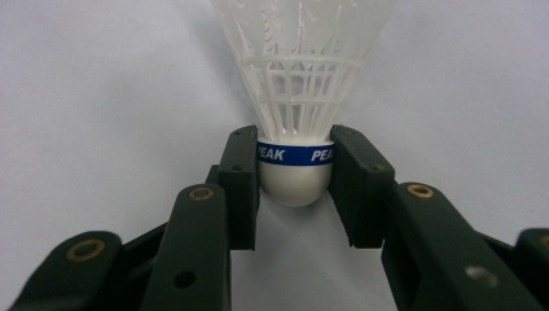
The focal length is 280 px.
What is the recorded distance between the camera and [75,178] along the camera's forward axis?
0.368 feet

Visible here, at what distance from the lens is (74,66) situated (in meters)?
0.115

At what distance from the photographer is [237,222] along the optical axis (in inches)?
3.09

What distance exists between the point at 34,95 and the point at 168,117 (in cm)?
5.7

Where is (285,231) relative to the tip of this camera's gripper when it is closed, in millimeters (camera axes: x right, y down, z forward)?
(-4, 23, -3)

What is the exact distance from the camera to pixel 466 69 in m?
0.112

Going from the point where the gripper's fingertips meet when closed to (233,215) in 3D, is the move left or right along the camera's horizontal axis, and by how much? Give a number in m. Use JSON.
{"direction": "left", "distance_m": 0.020}

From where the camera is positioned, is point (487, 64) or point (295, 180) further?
point (487, 64)

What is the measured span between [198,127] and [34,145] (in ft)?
0.222

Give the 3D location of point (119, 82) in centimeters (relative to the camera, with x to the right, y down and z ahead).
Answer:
(-6.3, -3.0, 11.5)

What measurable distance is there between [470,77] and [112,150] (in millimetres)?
147

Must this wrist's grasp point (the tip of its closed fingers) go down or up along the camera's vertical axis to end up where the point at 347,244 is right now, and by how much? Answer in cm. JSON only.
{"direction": "down", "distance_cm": 2.8}

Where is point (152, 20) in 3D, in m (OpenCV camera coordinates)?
(-0.050, -0.056, 0.116)

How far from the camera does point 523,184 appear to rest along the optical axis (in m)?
0.108

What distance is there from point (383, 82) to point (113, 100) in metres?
0.110

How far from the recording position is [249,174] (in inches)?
2.98

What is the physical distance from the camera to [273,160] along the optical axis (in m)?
0.092

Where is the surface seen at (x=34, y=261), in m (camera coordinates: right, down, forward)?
(-0.095, 0.042, 0.111)

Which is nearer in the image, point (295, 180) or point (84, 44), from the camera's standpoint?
point (295, 180)

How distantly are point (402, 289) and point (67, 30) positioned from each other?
0.153 meters

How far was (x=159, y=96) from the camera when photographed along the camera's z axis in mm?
114

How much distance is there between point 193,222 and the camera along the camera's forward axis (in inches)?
2.51

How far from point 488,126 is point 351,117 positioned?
55 millimetres

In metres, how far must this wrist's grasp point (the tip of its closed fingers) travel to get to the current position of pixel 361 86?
0.043

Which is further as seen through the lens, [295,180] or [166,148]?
[166,148]
